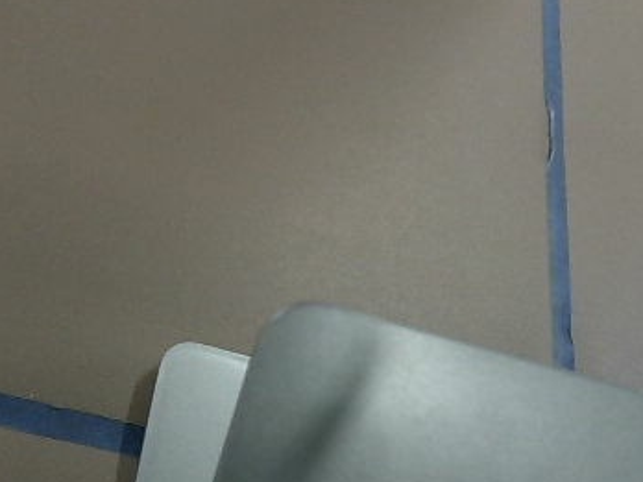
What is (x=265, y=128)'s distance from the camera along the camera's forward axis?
332mm

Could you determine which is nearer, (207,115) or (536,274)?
(207,115)

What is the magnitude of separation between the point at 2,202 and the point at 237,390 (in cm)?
9.8

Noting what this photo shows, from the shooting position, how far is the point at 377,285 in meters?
0.319

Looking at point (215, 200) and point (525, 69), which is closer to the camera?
point (215, 200)

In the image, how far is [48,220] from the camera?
27.9 cm

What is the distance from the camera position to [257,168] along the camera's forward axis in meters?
0.322

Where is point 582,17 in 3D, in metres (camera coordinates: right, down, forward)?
(0.128, -0.109, 0.440)

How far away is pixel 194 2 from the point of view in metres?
0.347

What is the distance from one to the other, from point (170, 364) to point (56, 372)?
1.37 inches

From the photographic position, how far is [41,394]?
252mm

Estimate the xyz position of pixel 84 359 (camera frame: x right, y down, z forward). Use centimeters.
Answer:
(-7.4, 3.7, 26.2)

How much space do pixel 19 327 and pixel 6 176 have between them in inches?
2.11

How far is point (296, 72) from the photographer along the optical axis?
351 millimetres

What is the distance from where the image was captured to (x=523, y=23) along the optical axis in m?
0.420

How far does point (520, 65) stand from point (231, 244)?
0.587ft

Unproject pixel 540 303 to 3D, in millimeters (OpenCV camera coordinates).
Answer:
(87, 25, 346)

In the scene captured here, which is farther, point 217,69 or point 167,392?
point 217,69

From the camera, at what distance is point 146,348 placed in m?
0.272

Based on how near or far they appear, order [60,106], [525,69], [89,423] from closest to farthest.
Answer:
1. [89,423]
2. [60,106]
3. [525,69]

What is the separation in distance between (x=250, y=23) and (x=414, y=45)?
76 mm

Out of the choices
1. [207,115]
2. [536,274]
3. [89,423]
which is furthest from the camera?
[536,274]

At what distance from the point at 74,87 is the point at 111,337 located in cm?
9.5
